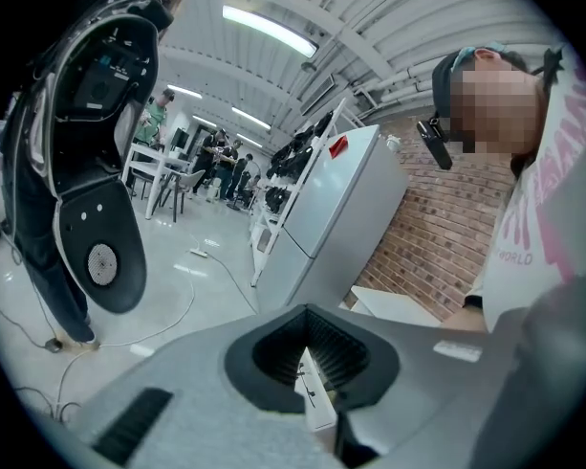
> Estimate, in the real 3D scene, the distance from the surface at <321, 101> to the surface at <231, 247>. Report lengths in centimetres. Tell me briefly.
Straight line: 270.6 cm.
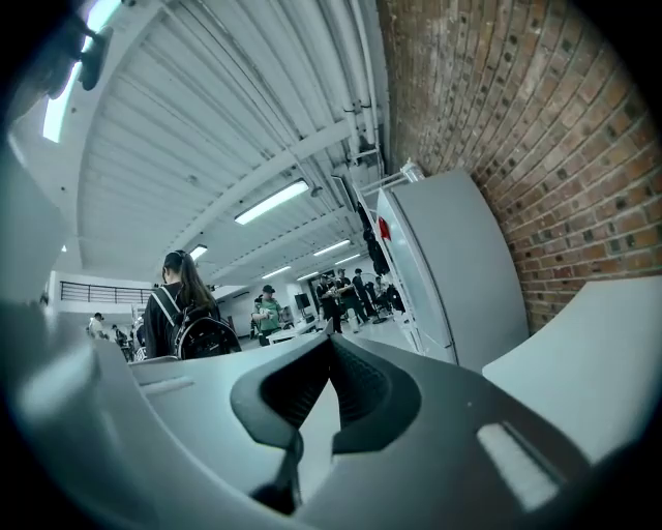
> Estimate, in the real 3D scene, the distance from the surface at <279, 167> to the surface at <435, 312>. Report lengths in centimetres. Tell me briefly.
Straight line: 210.8 cm.
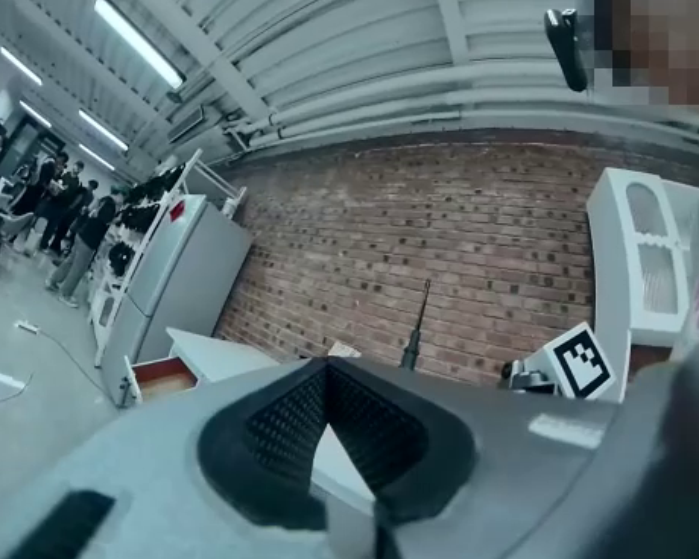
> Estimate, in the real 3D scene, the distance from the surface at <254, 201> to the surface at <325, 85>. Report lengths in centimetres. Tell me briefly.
Straight line: 129.7 cm.
